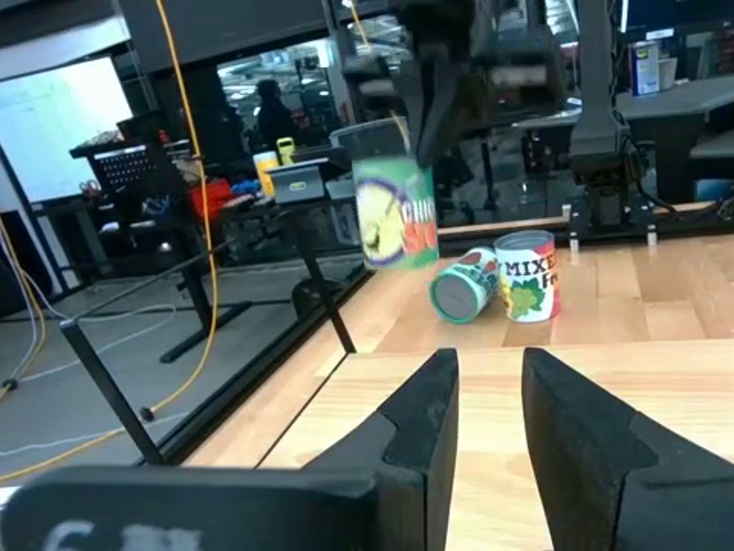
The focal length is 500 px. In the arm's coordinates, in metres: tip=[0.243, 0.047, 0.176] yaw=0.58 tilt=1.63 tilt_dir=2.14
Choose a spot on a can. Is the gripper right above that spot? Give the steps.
Can: at (526, 247)
Where the gripper would land: below the image
Error right in the image ≈ 0.067 m
Error up in the image ≈ 0.405 m
Image right, in the arm's axes = (cos(yaw), sin(yaw)) = (cos(0.58), sin(0.58)) = (0.836, 0.548)
Image up, in the arm's axes = (-sin(yaw), cos(yaw)) = (-0.548, 0.836)
Move = error right * image right + error up * image up = 0.067 * (0.836, 0.548) + 0.405 * (-0.548, 0.836) = (-0.166, 0.375) m
Target = tip + move = (0.243, 0.047) + (-0.166, 0.375) = (0.077, 0.422) m
Distance to move = sqrt((-0.166)^2 + 0.375^2) = 0.410 m
Lined up (within 0.02 m)? 0.410 >= 0.02, so no
